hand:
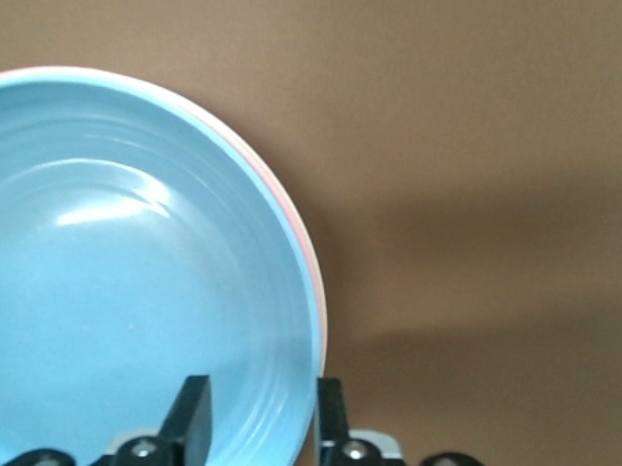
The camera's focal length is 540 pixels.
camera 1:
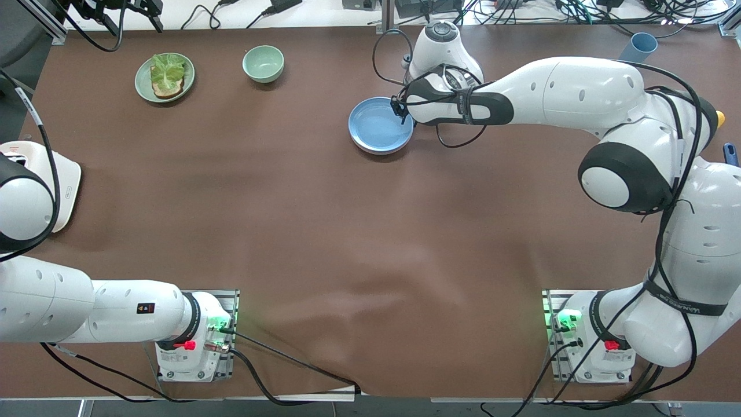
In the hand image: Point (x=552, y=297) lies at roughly 8.7 inches from the camera.
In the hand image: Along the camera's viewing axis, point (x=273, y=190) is 7.9 inches out.
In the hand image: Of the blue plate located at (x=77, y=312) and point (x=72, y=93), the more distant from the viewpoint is the blue plate located at (x=77, y=312).
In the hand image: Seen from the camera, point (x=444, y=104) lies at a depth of 8.4 inches.
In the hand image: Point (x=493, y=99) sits 8.3 inches from the camera.
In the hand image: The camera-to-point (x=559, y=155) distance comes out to 8.3 inches.
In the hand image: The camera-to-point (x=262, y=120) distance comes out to 8.7 inches.
